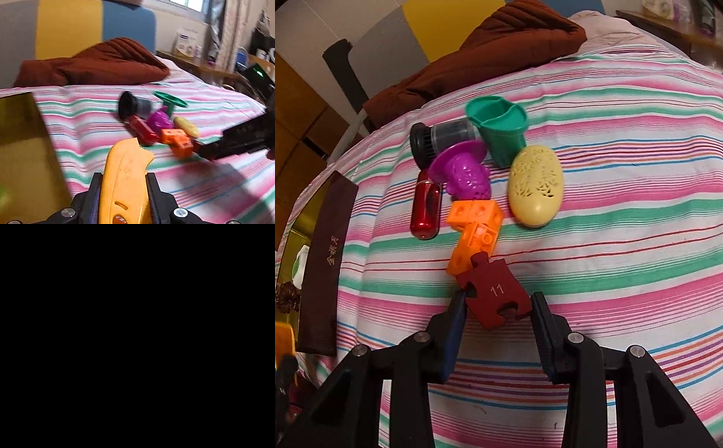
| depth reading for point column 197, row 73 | 114.5cm |
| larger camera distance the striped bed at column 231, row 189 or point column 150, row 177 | the striped bed at column 231, row 189 |
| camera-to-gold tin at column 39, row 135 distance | 26.7cm |
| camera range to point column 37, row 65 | 45.2cm |
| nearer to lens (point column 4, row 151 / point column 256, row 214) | point column 256, row 214 |
